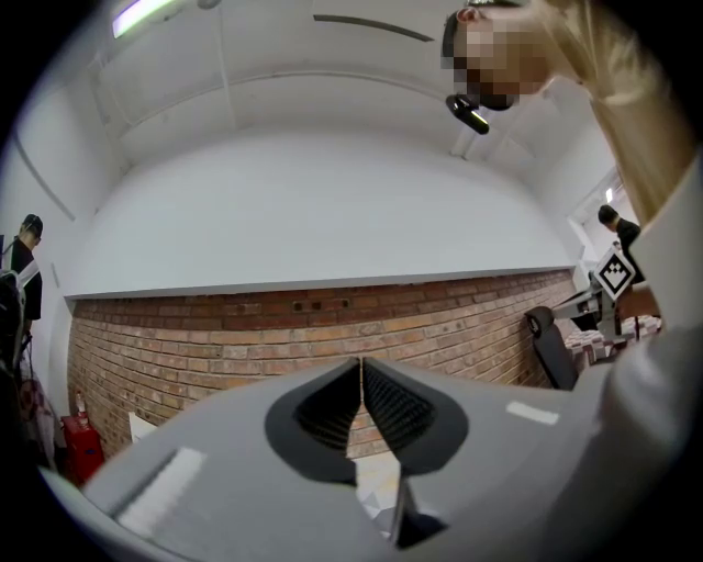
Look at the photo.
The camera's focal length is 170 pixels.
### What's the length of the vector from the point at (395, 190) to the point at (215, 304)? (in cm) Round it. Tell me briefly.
Between the point at (395, 190) and the point at (215, 304), the distance is 106 centimeters.

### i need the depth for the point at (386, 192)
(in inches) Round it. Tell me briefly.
The z-distance from the camera to the point at (386, 192) is 32 inches.

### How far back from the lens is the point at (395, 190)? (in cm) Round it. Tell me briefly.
From where the picture was taken, the point at (395, 190) is about 84 centimeters away.

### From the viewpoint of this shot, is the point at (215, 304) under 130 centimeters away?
Yes.

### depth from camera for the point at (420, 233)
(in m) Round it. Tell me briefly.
The distance between the lens and the point at (420, 233) is 0.72 meters.

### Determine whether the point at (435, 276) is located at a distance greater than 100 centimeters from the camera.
No.

